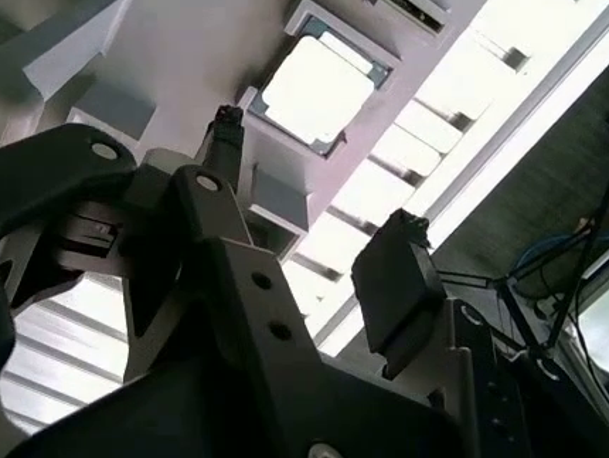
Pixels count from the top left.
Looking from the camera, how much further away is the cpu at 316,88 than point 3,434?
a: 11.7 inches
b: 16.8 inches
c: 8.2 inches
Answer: c
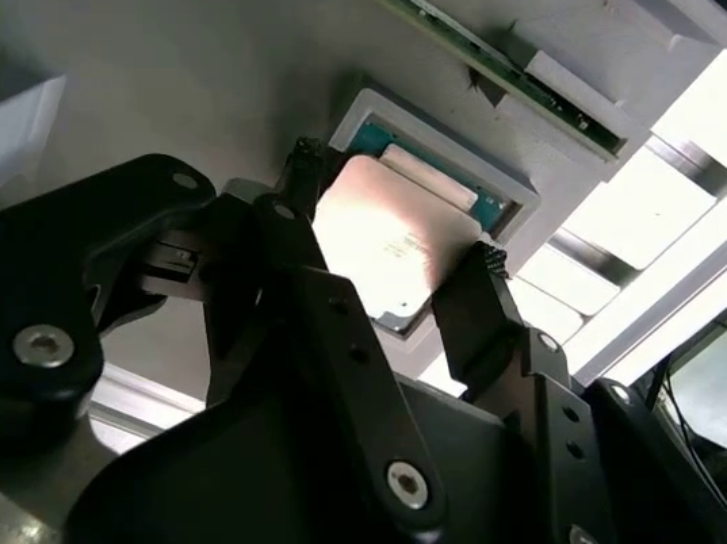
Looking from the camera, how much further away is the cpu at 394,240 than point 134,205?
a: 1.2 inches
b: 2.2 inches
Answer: b
